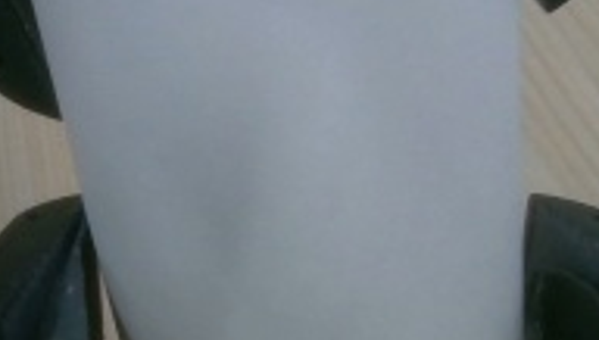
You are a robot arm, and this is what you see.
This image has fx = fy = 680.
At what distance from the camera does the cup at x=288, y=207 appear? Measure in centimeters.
5.7
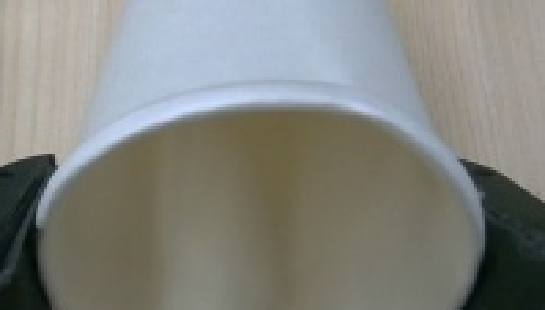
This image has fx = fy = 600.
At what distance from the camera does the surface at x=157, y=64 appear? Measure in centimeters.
6.8
